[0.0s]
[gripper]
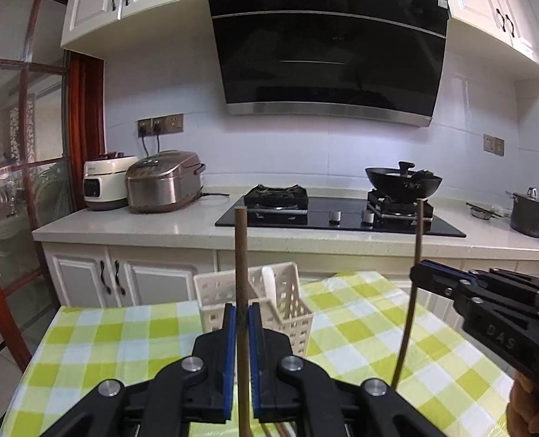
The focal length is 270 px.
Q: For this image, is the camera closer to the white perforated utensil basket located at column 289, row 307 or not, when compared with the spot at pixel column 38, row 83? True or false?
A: True
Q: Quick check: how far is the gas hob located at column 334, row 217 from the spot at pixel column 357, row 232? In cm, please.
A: 8.3 centimetres
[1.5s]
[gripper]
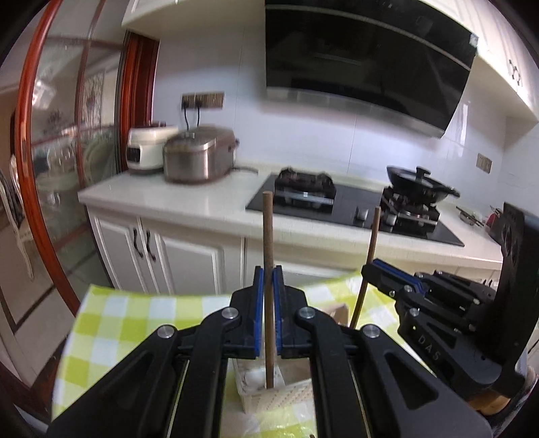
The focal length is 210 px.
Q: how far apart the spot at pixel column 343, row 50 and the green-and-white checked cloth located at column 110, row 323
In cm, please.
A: 107.8 centimetres
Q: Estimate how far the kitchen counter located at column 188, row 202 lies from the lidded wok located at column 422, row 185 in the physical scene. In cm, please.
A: 78.4 centimetres
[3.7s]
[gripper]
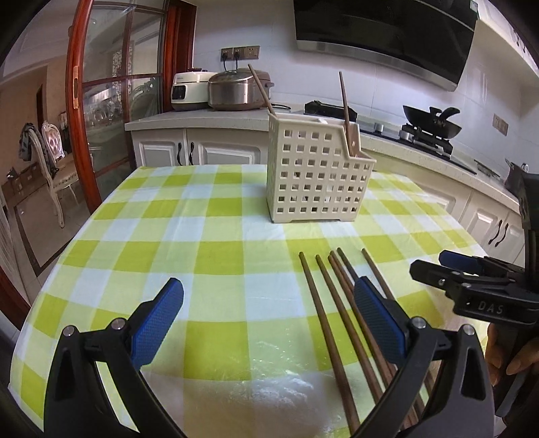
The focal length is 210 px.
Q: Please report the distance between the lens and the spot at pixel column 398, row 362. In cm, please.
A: 5.6 centimetres
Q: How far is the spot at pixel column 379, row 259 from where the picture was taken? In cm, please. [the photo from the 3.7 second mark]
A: 25.1 centimetres
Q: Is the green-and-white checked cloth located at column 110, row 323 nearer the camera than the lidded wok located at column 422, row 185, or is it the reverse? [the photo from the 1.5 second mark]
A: The green-and-white checked cloth
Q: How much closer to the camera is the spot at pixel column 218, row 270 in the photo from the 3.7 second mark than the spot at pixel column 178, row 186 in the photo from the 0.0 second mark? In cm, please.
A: 71.4 centimetres
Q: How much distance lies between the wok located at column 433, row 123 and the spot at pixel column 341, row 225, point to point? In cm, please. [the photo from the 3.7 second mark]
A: 70.1 centimetres
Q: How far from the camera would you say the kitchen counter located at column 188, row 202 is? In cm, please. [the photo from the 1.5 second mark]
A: 60.8 centimetres
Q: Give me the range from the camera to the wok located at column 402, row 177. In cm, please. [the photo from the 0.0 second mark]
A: 78.7 centimetres
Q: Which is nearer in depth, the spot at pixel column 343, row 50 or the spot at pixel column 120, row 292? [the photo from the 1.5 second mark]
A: The spot at pixel column 120, row 292
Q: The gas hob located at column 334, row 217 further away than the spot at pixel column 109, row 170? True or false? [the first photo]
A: False
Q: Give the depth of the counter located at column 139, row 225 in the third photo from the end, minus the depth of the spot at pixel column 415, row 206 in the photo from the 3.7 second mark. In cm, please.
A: 39.6 centimetres
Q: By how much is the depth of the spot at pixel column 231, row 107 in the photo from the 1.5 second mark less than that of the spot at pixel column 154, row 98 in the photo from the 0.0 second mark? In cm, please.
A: 22.5 centimetres
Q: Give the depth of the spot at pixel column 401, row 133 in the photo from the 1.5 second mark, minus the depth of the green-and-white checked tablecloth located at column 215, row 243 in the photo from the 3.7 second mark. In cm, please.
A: 57.8 centimetres
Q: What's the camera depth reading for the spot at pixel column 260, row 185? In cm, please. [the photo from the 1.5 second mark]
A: 80.0 centimetres
